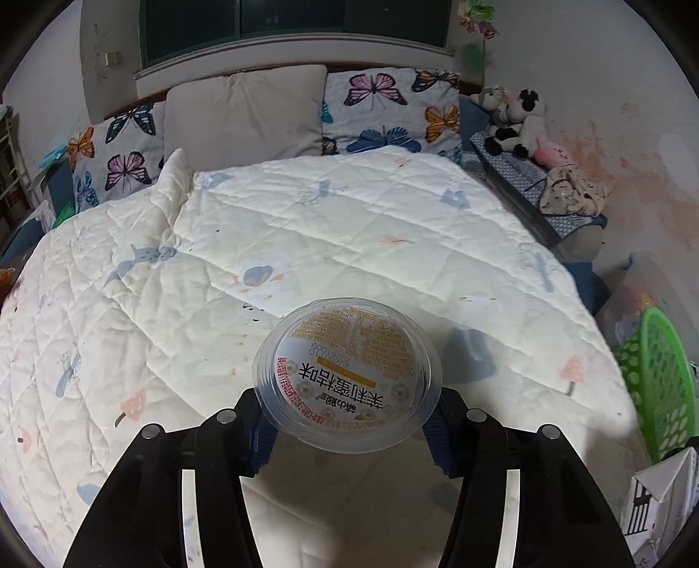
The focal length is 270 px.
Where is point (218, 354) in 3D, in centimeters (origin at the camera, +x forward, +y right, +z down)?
(14.8, -7.9, 3.4)

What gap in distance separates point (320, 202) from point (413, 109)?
2.652ft

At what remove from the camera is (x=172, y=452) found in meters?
0.061

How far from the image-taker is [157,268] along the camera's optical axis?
0.608 feet

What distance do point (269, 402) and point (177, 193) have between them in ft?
0.899

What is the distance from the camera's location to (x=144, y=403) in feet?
0.394

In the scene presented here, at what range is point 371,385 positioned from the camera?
9.4 cm

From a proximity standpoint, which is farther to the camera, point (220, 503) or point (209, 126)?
point (209, 126)

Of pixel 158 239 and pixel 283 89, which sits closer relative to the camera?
pixel 158 239

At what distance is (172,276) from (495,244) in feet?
0.946

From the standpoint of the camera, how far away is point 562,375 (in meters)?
0.144

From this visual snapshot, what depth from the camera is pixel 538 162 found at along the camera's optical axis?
0.756 meters

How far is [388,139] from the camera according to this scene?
80.9 cm

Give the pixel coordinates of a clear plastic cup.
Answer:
(347,375)

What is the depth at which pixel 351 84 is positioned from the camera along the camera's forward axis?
0.699m

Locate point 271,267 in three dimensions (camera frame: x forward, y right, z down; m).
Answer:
(0.194, -0.057, -0.022)

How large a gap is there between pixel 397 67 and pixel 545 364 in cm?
103.4

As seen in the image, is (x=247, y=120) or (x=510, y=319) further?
(x=247, y=120)

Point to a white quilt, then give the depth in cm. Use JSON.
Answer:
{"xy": [305, 227], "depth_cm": 22.5}
